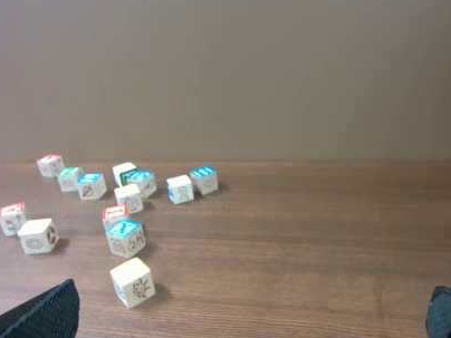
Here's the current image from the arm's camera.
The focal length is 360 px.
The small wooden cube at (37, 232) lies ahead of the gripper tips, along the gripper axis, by 11.1 inches.
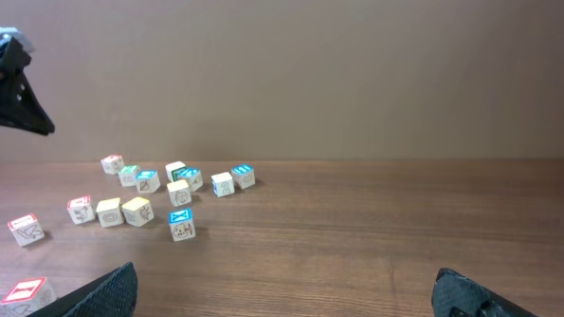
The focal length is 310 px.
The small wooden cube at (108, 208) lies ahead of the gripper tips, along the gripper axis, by 12.2 inches.
